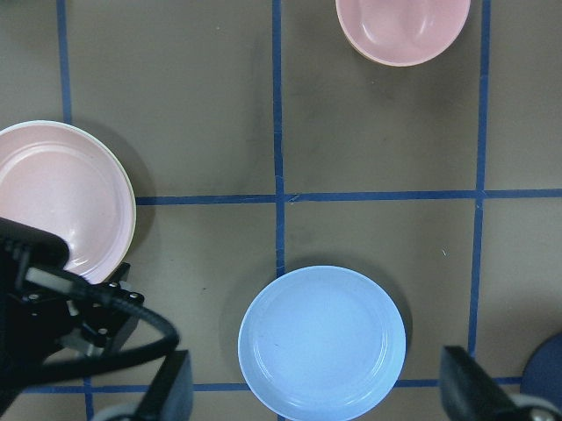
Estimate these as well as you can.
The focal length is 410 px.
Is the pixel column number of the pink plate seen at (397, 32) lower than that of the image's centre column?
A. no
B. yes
A
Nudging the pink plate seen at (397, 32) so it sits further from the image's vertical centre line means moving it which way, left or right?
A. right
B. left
A
